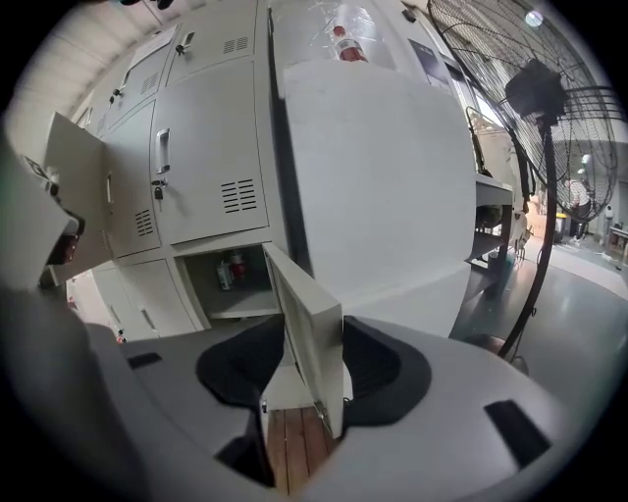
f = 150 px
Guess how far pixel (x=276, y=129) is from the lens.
256 mm.
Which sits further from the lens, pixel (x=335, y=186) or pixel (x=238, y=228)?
It would be pixel (x=238, y=228).
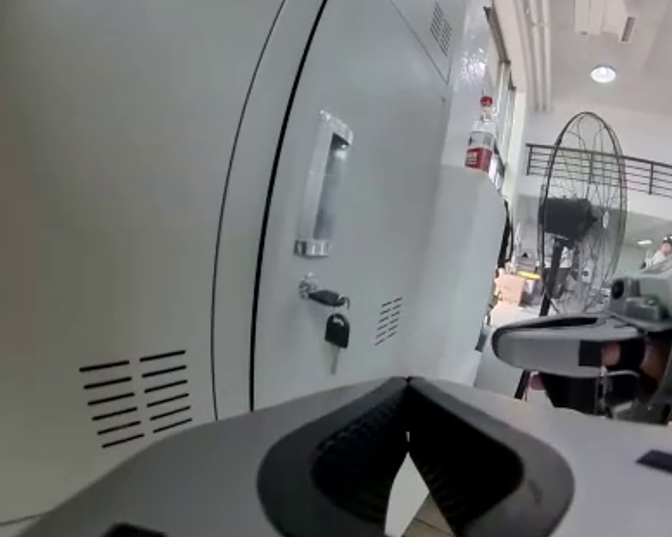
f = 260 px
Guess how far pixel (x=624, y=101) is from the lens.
2436 mm.
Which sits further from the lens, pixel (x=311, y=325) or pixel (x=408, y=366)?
It would be pixel (x=408, y=366).
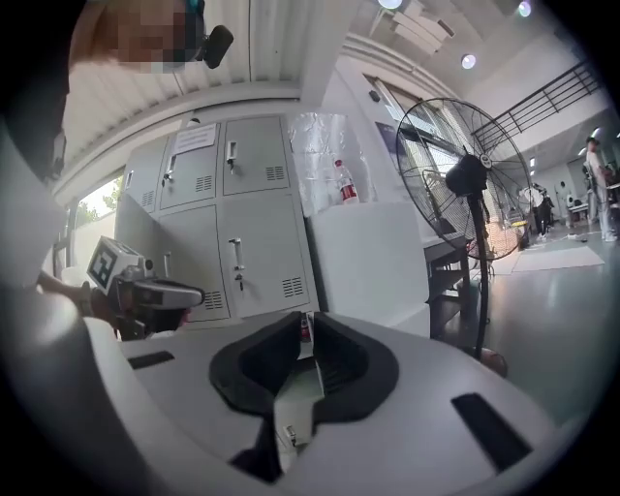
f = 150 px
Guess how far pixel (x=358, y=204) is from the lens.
545 mm.
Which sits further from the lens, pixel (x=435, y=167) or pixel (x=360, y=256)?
It would be pixel (x=435, y=167).
